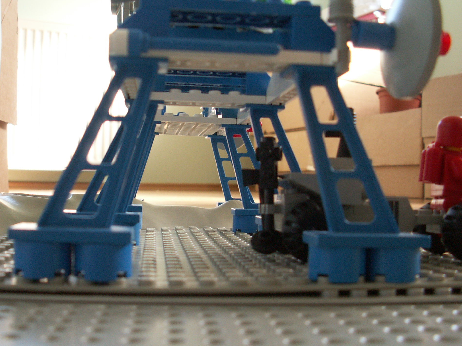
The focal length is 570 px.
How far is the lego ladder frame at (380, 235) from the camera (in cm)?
16.3
